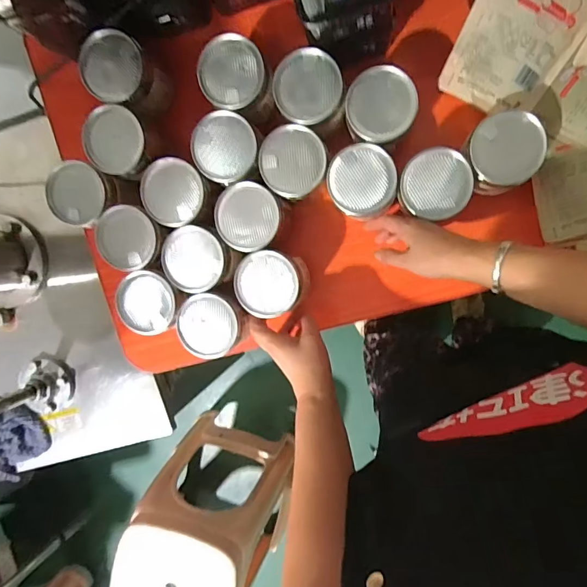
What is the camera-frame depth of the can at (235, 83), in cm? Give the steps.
Edges: (234, 32), (234, 111)
Physical span parallel to the image plane: about 9.8 cm
Span in pixels = 111 - 32 = 79 px
Focal length: about 410 px
Distance from the camera = focal length * physical span / span in pixels = 410 * 9.8 / 79 = 50.9 cm
